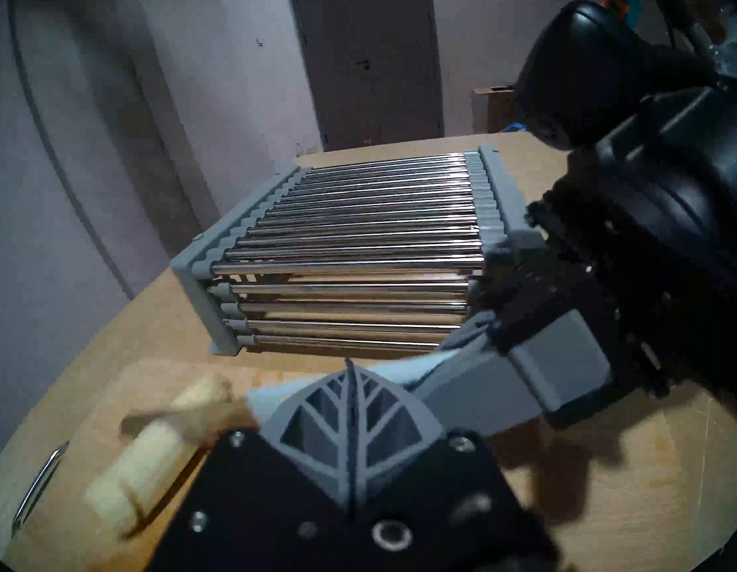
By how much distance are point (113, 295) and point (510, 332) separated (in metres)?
1.545

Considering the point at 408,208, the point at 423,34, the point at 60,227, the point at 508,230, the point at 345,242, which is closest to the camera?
the point at 508,230

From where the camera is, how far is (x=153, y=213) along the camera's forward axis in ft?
5.293

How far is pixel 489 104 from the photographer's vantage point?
295.2 centimetres

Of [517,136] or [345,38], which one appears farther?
[345,38]

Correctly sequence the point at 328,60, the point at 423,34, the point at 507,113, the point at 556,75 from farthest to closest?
the point at 328,60
the point at 423,34
the point at 507,113
the point at 556,75

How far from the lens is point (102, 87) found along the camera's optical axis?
4.081ft

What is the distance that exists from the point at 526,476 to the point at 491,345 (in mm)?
80

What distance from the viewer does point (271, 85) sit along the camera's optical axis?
9.636 ft

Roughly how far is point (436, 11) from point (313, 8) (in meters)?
1.390

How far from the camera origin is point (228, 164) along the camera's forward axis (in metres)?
1.952

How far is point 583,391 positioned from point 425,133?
4.251m

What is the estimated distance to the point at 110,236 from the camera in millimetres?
1360

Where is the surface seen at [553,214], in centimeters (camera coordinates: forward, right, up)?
(11.6, 6.9, 2.7)

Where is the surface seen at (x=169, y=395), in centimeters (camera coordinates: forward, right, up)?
(20.3, -13.6, -7.5)

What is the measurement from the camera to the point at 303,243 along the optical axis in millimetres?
219

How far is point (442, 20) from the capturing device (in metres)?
3.082

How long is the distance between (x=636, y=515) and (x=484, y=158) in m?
0.271

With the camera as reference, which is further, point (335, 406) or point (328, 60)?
point (328, 60)

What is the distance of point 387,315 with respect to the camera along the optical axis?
8.23 inches

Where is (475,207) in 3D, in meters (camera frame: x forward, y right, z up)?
(0.215, 0.073, 0.053)

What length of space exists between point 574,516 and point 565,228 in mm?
118
